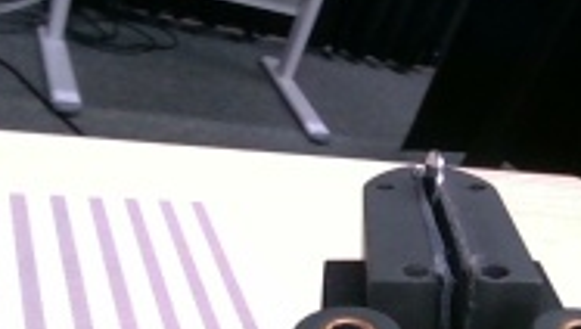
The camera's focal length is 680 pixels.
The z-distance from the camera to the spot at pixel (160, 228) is 0.442 m.
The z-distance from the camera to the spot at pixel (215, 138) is 1.923 m.
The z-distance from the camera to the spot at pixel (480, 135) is 1.856 m.
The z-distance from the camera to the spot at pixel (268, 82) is 2.366 m.
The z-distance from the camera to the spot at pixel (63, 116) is 1.772 m.
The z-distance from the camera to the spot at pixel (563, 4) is 1.660 m.
